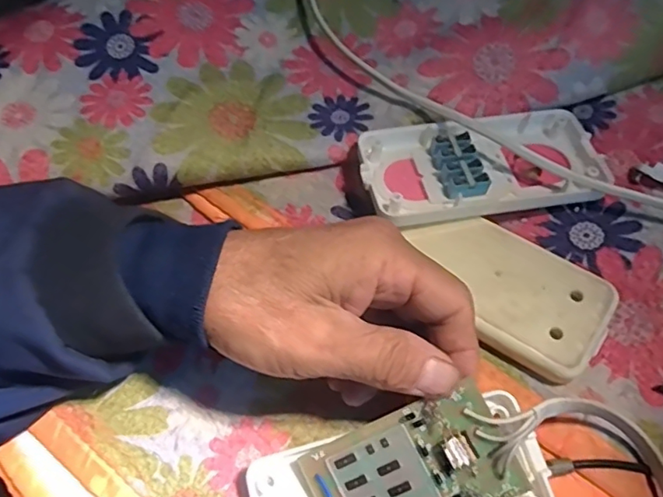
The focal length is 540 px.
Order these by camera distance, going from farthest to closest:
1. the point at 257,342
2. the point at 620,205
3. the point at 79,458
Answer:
the point at 620,205, the point at 79,458, the point at 257,342

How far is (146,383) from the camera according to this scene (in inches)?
10.66

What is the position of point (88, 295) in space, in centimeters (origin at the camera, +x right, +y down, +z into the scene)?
(-9.5, 1.8, 20.6)

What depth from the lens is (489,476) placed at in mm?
221

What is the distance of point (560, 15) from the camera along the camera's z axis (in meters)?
0.318

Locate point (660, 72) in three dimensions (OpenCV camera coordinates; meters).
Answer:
(0.184, -0.098, 0.324)

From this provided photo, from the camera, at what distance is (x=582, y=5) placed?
31.7 centimetres

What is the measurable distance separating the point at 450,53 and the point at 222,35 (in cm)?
13.6

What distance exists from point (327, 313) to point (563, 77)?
0.206 m

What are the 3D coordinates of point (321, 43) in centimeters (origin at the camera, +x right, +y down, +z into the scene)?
(-0.7, -12.7, 34.5)

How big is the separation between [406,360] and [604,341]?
0.115 meters

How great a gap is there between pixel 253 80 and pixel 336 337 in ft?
0.620

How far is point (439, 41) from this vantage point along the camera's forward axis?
0.329 meters

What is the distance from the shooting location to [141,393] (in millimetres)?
268

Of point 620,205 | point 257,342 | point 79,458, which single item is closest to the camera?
point 257,342

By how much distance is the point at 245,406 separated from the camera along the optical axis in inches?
10.60

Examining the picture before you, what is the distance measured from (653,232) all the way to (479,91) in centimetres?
11.6

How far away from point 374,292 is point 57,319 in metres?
0.127

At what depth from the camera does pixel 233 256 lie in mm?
211

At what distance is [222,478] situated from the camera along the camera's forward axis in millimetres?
253

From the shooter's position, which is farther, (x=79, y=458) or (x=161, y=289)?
(x=79, y=458)

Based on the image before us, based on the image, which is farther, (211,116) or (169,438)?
(211,116)

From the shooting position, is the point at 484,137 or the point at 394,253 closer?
the point at 394,253
